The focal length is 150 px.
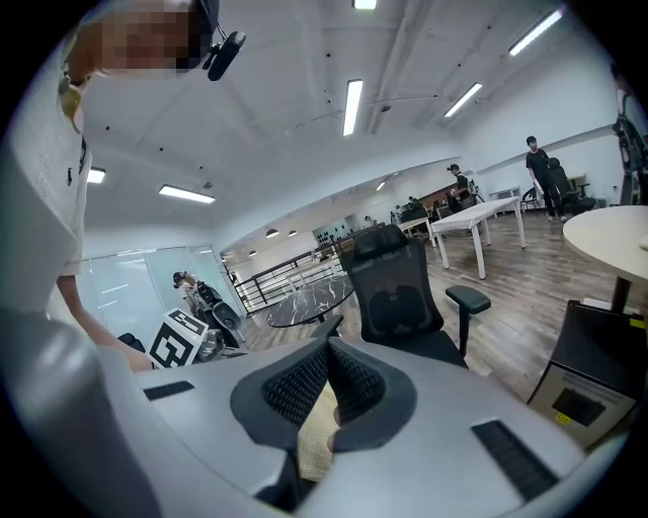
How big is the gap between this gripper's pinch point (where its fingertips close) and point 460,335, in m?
0.834

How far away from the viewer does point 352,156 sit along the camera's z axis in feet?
12.194

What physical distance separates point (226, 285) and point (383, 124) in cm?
663.7

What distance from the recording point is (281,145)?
3.246m

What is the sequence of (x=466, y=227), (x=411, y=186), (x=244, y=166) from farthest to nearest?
1. (x=411, y=186)
2. (x=244, y=166)
3. (x=466, y=227)

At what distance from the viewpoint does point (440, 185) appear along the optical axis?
4883 millimetres

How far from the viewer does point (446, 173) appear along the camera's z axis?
4.423m

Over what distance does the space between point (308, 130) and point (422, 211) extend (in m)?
3.841

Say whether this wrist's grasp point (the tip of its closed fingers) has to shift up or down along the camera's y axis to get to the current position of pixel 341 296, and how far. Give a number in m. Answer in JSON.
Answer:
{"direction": "down", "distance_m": 0.209}

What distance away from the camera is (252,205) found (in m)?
3.997

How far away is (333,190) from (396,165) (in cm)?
201.2

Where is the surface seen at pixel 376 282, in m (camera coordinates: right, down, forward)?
(0.333, 0.150, 0.986)

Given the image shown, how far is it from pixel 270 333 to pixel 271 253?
12.939 feet

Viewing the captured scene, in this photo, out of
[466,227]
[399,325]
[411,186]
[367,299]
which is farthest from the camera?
[411,186]

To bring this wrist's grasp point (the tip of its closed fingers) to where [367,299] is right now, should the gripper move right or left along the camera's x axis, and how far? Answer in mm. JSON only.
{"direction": "right", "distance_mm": 282}

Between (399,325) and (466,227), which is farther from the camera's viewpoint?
(466,227)

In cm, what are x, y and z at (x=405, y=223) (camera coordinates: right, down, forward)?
(242.1, -115.2, 428.6)

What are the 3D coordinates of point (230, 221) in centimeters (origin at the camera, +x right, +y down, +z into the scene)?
(-292.6, -120.2, 408.6)

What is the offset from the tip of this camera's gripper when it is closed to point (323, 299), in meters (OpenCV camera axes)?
(-0.017, 0.254, 1.048)

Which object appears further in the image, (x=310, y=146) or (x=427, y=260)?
(x=310, y=146)

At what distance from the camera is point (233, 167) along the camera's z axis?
10.481 ft

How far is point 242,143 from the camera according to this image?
2654 millimetres

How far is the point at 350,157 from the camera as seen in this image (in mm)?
3725

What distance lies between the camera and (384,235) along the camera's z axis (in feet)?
3.222

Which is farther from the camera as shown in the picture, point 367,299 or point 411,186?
point 411,186

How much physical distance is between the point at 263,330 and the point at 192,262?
8.313ft

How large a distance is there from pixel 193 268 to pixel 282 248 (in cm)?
340.8
